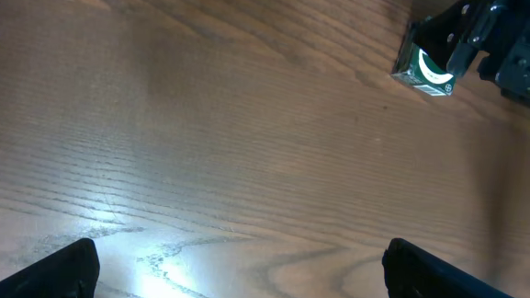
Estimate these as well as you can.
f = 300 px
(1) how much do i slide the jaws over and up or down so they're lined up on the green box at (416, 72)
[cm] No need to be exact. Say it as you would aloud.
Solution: Eighteen centimetres right, then one centimetre up
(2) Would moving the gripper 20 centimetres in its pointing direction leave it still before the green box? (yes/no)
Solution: Yes
